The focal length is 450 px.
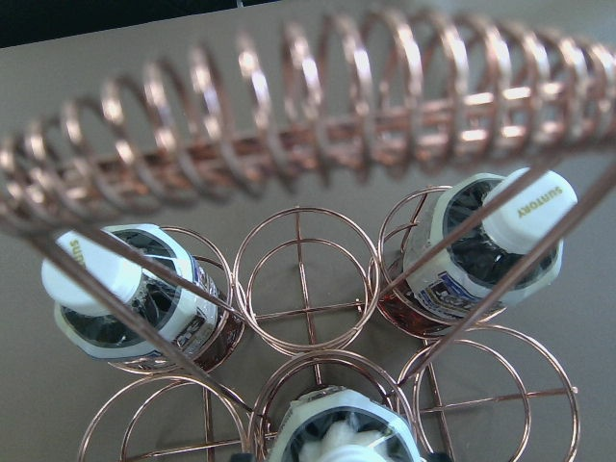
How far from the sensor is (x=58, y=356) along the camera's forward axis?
1.165ft

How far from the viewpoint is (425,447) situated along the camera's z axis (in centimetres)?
29.3

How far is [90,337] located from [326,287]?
8.57 inches

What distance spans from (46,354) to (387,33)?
1.436 feet

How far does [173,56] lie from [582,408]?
485 millimetres

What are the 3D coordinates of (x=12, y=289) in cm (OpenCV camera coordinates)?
(-24.8, 4.7, 37.5)

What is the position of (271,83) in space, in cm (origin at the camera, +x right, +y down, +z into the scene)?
(-3.7, -15.1, 44.9)

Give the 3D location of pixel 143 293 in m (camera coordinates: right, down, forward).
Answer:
(-0.066, 0.024, 0.180)

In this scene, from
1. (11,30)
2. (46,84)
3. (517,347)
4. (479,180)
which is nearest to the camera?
(479,180)

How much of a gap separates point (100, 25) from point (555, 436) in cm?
59.4

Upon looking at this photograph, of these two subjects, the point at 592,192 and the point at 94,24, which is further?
the point at 94,24

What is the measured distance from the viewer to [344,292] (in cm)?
37.4

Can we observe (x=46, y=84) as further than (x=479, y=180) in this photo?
Yes

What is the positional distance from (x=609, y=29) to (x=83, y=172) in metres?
0.583

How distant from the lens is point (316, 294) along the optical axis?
1.223 ft

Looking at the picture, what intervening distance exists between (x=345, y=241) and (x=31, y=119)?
1.065ft

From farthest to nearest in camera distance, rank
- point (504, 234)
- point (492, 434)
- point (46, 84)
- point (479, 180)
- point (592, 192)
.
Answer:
point (46, 84), point (492, 434), point (479, 180), point (504, 234), point (592, 192)

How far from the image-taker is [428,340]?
354 millimetres

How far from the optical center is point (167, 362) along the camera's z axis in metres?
0.228

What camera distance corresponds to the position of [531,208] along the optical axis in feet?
0.536

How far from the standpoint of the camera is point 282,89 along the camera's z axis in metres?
0.446

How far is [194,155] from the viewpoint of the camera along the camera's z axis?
5.6 cm

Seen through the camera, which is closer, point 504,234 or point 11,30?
point 504,234
